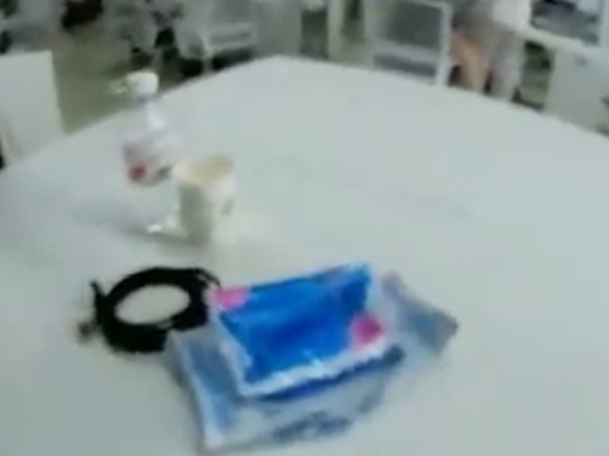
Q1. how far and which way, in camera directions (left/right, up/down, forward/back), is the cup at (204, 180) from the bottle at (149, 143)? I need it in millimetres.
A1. right by 54mm / down by 36mm / forward by 27mm

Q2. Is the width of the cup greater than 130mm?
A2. no

